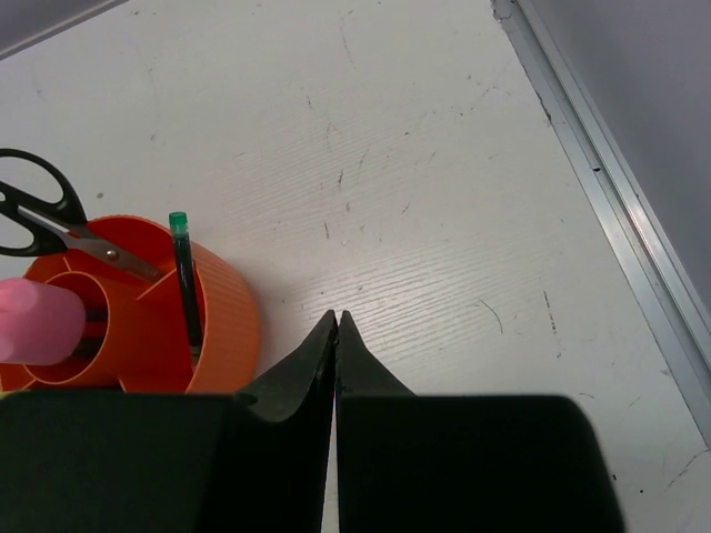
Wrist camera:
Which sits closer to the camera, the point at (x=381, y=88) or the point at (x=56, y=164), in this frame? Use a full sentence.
When the point at (x=381, y=88) and the point at (x=56, y=164) are compared by distance to the camera, the closer is the point at (x=381, y=88).
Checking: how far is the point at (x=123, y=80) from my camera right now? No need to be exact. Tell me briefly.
The depth of the point at (x=123, y=80) is 434 mm.
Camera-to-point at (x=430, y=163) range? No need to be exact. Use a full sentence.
Looking through the camera, the point at (x=430, y=163) is about 338 mm away.
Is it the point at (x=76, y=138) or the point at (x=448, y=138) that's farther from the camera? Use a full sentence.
Between the point at (x=76, y=138) and the point at (x=448, y=138), the object deeper in the scene is the point at (x=76, y=138).
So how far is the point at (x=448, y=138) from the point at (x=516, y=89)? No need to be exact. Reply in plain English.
Straight-line distance, the point at (x=448, y=138) to the point at (x=516, y=89): 65 mm.
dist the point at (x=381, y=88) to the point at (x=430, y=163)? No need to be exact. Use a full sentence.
In the real scene, the point at (x=381, y=88) and the point at (x=430, y=163) are separated by 83 mm, point to point.
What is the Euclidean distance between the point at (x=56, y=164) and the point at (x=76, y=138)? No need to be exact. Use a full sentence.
The estimated distance from the point at (x=76, y=138) to the point at (x=56, y=164) is 33 mm.
